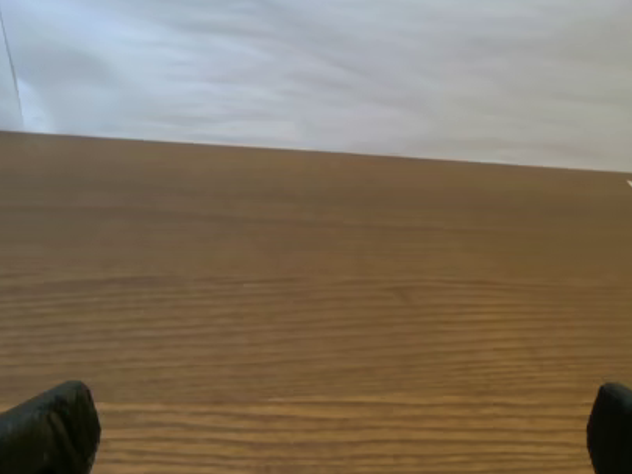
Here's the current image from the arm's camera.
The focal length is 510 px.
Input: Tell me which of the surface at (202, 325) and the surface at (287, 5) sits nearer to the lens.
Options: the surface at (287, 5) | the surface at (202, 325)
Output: the surface at (202, 325)
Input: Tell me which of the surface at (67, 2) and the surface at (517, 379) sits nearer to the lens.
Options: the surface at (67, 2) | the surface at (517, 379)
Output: the surface at (517, 379)
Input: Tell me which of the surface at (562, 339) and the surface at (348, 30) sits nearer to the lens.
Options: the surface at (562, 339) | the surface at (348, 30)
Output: the surface at (562, 339)
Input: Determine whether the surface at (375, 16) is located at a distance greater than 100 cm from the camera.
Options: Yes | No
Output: No
